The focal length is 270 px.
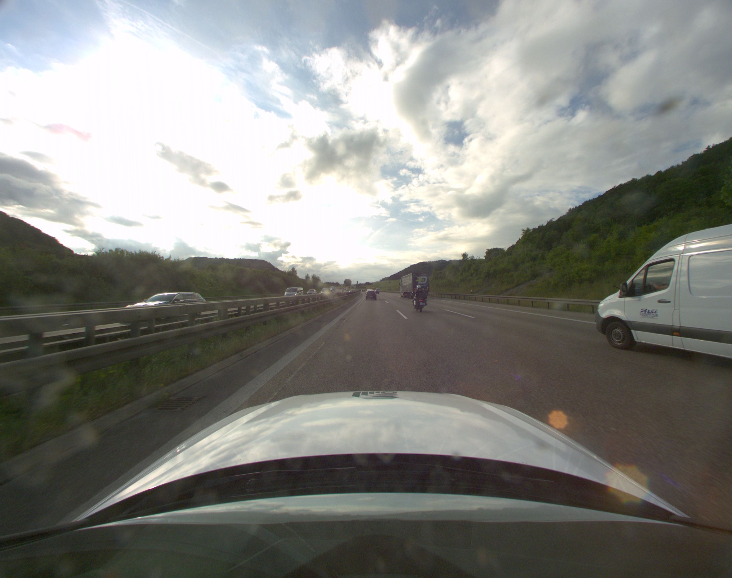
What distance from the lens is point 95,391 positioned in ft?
12.0

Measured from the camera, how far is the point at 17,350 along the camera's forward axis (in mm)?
3884

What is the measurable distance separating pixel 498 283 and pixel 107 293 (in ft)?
152

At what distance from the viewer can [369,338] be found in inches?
343

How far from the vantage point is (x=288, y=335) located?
9.33m

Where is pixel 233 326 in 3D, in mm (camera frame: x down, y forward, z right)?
(983, 6938, -3479)

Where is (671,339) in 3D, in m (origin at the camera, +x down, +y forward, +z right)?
(1.02, 5.48, 6.01)

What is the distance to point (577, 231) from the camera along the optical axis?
125ft

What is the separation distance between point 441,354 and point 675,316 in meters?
4.58

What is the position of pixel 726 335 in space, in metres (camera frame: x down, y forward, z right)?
(0.80, 4.56, 5.93)

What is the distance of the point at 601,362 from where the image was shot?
17.8ft

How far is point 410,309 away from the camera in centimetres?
2090

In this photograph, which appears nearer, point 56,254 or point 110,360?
point 110,360

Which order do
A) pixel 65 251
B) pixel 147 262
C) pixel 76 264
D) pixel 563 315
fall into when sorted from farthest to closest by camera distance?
pixel 147 262 > pixel 76 264 > pixel 65 251 > pixel 563 315

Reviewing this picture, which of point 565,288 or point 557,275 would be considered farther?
point 557,275

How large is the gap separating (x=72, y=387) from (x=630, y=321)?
10309 millimetres

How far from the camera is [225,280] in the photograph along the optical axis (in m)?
51.2

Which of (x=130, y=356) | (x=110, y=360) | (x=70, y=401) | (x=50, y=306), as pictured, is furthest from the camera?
(x=50, y=306)

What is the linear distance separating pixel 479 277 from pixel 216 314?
55431 millimetres

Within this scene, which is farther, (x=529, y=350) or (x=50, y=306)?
(x=50, y=306)

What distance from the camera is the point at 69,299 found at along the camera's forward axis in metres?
22.4

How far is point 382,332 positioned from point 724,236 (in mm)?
8006

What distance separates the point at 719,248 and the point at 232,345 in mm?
9559
